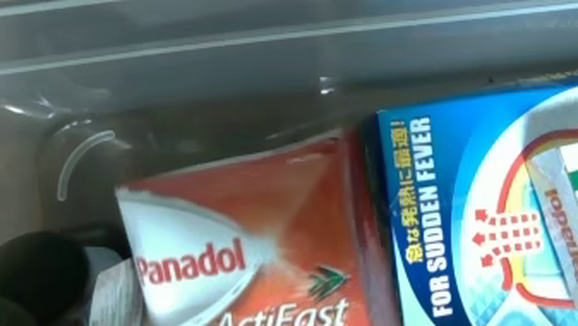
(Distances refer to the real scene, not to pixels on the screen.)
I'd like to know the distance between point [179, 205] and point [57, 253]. 3.6 centimetres.
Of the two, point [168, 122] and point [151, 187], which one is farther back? Point [168, 122].
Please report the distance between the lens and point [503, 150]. 17.8 centimetres.
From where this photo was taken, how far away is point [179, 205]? 15.8 centimetres.
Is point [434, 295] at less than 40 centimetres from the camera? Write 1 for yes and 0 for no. 1
